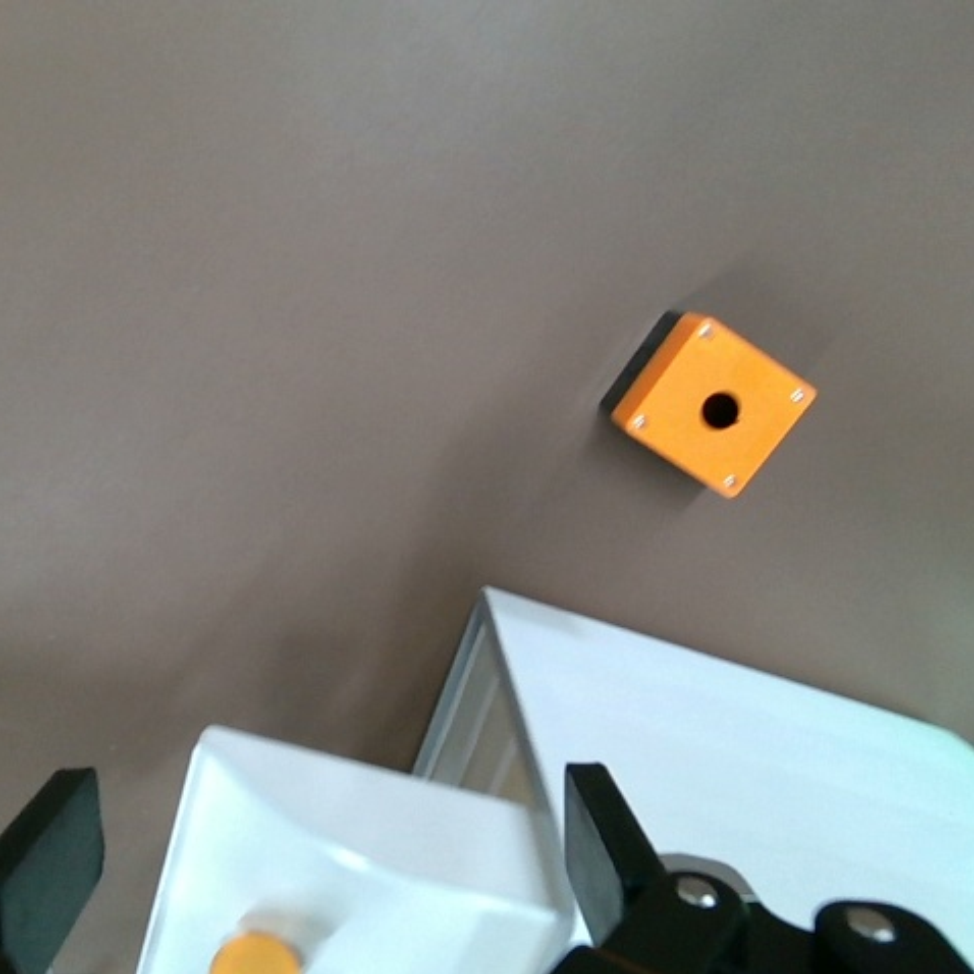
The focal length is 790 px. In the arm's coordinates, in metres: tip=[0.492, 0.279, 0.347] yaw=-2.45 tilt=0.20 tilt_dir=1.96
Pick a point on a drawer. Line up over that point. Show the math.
Drawer: pixel (339, 816)
Where the gripper would land: (392, 422)
Error right in the image ≈ -0.013 m
Error up in the image ≈ -0.105 m
Image right, in the arm's axes = (cos(yaw), sin(yaw)) = (cos(-2.45), sin(-2.45)) = (-0.770, -0.638)
Image up, in the arm's axes = (-sin(yaw), cos(yaw)) = (0.638, -0.770)
Move = error right × image right + error up × image up = -0.013 × (-0.770, -0.638) + (-0.105) × (0.638, -0.770) = (-0.057, 0.089) m
New position = tip + move = (0.492, 0.279) + (-0.057, 0.089) = (0.435, 0.368) m
Length of the move = √((-0.057)² + 0.089²) = 0.106 m
Lined up before moving (within 0.02 m)? 0.106 ≥ 0.02, so no
